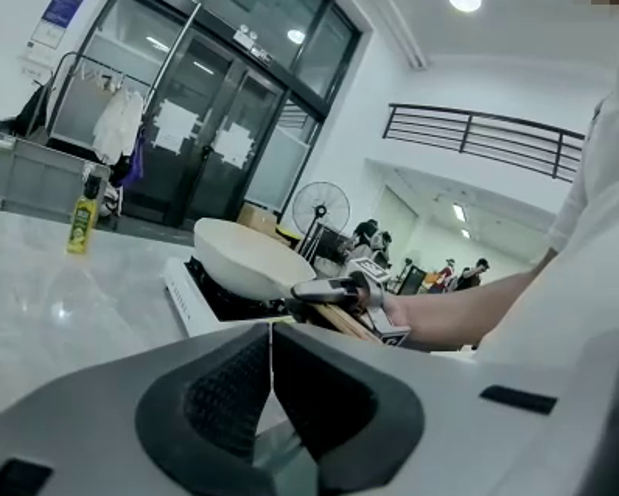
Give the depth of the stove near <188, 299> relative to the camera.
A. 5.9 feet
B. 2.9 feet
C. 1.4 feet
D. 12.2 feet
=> C
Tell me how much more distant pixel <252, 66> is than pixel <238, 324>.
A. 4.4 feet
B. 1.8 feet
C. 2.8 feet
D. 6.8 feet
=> D
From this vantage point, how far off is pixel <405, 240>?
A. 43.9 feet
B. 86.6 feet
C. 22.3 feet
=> C
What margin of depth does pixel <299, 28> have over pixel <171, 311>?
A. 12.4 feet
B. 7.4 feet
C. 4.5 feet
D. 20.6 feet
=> B
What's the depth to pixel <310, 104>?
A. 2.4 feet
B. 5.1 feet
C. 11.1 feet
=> C
